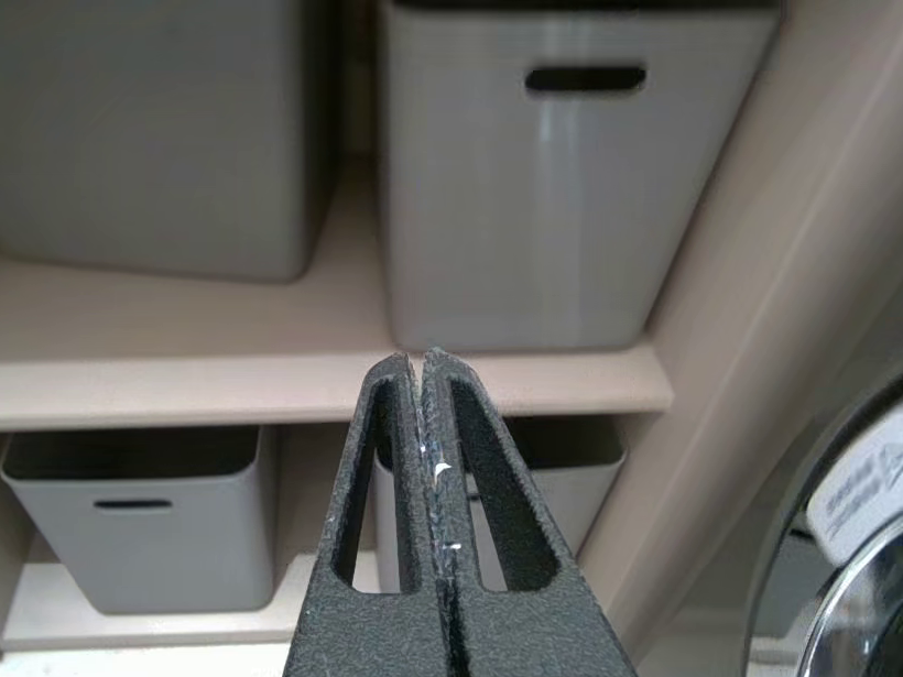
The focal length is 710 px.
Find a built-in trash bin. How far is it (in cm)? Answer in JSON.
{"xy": [559, 100], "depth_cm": 46.5}
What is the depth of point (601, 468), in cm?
70.7
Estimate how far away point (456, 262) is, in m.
0.57
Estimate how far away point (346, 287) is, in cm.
72.5
